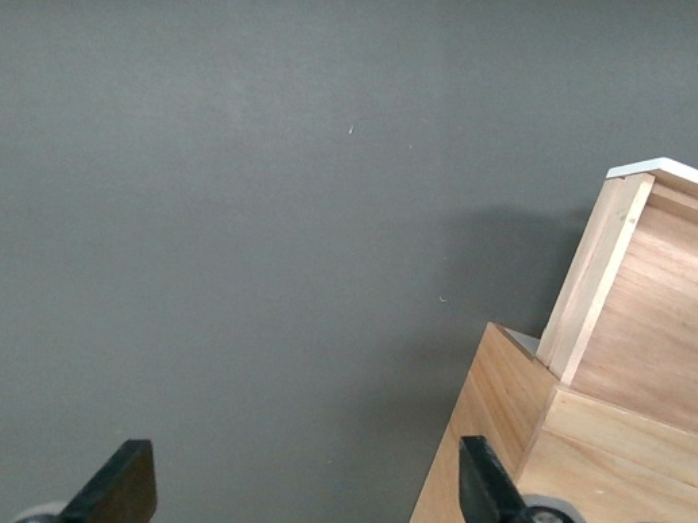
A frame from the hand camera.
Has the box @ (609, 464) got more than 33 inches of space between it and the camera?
nope
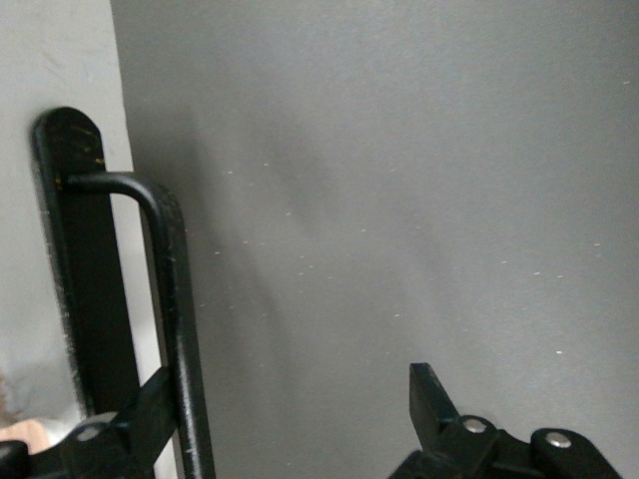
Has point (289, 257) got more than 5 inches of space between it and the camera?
yep
